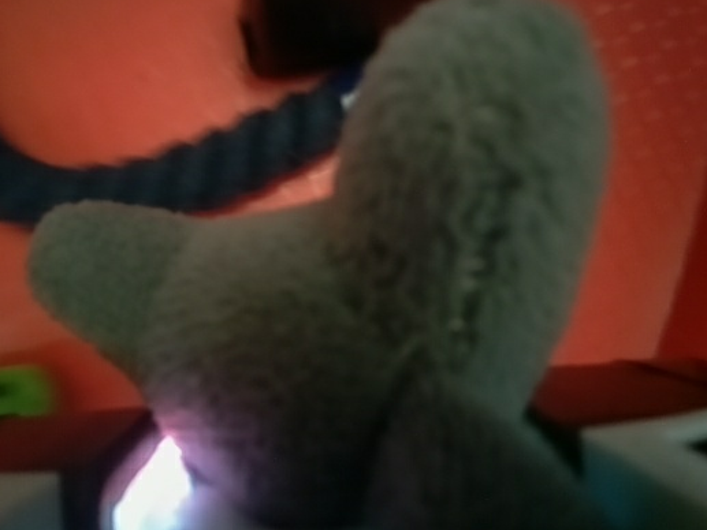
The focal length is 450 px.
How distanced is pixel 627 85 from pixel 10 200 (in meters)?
0.169

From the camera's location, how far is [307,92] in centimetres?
11.6

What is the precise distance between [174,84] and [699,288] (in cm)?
15.9

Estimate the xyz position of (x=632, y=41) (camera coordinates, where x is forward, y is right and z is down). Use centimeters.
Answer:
(12.7, 8.1, -6.4)

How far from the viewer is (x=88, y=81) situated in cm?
11.0

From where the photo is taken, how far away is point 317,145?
0.116m

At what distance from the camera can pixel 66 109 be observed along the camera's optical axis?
110 mm

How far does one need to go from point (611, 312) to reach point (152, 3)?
15.2cm

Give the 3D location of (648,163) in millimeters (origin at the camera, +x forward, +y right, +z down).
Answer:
(130, 85, -29)

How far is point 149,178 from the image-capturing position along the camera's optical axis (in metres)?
0.111

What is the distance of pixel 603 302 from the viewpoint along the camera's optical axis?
0.426ft

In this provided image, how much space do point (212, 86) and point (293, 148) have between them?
0.088ft

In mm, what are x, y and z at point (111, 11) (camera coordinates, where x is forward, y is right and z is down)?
(110, -64, -67)

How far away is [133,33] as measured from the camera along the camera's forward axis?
111 mm

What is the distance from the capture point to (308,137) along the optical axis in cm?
11.6

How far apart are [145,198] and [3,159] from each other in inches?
1.43

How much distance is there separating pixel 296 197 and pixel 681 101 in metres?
0.116

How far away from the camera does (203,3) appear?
0.369 feet
